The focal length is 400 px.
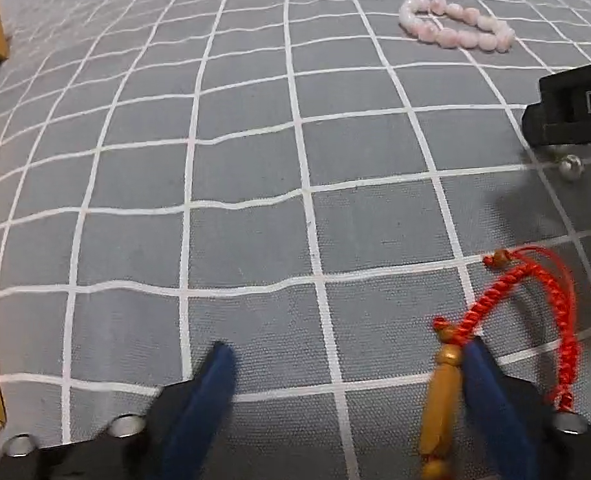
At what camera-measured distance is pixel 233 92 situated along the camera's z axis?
19.0 cm

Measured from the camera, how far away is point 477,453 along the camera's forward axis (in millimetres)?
93

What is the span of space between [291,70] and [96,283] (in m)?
0.139

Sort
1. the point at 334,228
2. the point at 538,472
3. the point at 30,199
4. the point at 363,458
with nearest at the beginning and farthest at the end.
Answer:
1. the point at 538,472
2. the point at 363,458
3. the point at 334,228
4. the point at 30,199

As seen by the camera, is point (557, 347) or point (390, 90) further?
point (390, 90)

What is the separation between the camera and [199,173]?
0.536 ft

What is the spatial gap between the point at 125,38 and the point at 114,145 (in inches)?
5.31

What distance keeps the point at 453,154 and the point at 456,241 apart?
0.042 meters

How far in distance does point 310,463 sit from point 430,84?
0.561 ft

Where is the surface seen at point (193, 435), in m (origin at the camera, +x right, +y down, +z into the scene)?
(-0.025, 0.044, 0.081)

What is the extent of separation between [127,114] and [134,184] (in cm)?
5.3

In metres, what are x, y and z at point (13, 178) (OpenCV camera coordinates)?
(-0.157, -0.034, 0.177)

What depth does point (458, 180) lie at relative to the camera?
14.4 centimetres

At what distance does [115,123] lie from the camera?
18.7 centimetres

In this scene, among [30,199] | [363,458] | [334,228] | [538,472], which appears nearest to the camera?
[538,472]

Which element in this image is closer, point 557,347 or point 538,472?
point 538,472

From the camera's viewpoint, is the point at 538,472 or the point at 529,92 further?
the point at 529,92

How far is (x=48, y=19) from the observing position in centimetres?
36.0

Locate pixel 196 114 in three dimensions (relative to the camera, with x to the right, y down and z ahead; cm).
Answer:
(-4.9, -6.1, 18.4)

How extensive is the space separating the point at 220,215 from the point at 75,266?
0.207ft

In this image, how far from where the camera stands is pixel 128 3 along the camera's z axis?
0.311 metres

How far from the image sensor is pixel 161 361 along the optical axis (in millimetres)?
122

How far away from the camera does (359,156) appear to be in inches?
6.15
